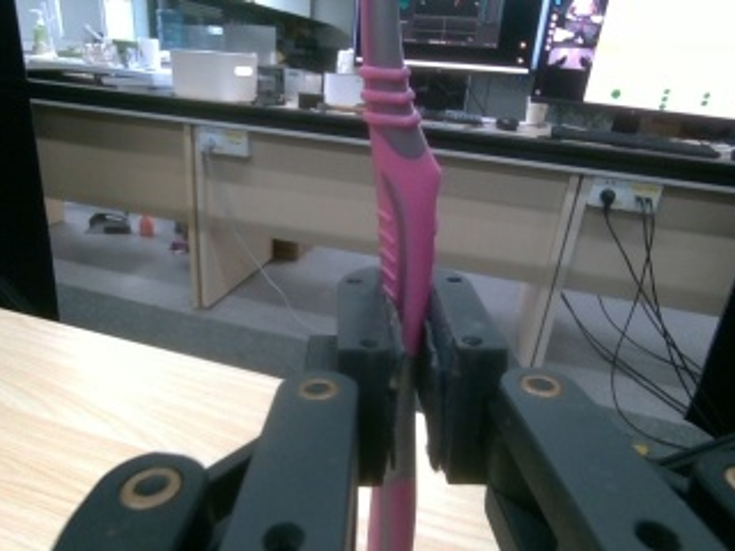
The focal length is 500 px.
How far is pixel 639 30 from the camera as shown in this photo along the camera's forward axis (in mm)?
1427

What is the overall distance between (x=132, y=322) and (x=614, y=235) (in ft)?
5.047

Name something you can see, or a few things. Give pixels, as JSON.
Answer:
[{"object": "pink toothbrush", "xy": [403, 193]}]

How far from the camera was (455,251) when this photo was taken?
1517mm

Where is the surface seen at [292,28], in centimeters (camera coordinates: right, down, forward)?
(-69.2, -229.0, 459.5)

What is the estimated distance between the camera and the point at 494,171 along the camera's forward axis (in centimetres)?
139.5

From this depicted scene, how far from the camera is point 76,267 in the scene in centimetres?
205.1

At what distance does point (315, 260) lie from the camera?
2317mm

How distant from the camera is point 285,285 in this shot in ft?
6.736

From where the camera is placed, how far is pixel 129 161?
165.8 centimetres

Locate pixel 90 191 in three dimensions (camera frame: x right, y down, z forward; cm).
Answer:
(-98.9, -30.0, 175.0)

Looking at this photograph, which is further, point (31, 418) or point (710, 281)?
point (710, 281)

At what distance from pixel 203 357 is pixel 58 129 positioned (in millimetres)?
946

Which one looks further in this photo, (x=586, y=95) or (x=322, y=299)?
(x=322, y=299)

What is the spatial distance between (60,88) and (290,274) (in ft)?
3.873

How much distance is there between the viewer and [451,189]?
1.447 metres

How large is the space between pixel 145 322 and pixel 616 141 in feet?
5.154

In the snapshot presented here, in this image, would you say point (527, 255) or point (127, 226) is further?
point (127, 226)
